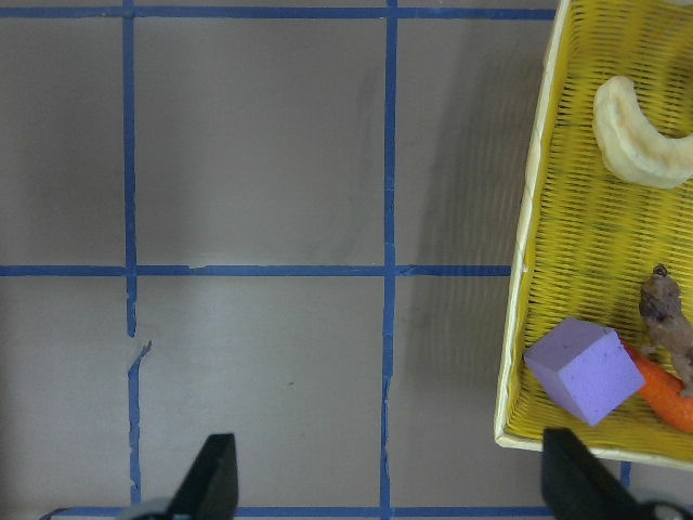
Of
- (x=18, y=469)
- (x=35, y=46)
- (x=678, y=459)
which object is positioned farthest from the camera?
(x=18, y=469)

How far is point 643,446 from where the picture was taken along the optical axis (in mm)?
417

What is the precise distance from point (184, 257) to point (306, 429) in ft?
0.662

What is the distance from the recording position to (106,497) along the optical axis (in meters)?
0.489

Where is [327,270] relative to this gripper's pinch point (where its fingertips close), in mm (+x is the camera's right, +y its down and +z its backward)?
(-31, -50, -314)

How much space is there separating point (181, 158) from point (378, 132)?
0.604ft

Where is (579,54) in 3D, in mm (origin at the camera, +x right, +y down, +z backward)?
(206, -184, -446)

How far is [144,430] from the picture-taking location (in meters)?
0.484

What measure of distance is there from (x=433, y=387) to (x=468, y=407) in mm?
39

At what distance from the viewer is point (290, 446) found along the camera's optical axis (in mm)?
486

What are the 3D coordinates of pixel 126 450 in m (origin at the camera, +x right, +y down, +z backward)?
(-0.215, 0.182, -0.486)

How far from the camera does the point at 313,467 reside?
19.21 inches

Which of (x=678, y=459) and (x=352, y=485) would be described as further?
(x=352, y=485)

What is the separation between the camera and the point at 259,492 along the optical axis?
48.9 cm

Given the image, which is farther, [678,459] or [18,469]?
[18,469]

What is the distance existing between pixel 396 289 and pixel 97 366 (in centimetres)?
29.5

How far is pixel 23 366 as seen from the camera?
479 millimetres

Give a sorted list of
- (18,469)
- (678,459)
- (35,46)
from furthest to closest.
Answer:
(18,469)
(35,46)
(678,459)

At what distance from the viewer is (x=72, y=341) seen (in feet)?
1.568

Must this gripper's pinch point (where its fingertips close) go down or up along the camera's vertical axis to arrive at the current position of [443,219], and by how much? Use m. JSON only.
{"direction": "up", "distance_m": 0.098}

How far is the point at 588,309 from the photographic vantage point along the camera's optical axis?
46.9cm

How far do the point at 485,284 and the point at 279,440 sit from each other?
24.8cm

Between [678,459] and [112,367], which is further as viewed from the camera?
[112,367]

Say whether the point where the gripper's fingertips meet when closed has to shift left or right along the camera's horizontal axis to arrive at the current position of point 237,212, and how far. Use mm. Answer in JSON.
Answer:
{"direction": "left", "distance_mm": 115}

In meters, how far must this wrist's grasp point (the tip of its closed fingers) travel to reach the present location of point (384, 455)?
0.353

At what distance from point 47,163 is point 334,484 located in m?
0.408

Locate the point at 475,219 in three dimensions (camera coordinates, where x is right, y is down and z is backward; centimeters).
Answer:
(12.0, -4.0, -47.2)
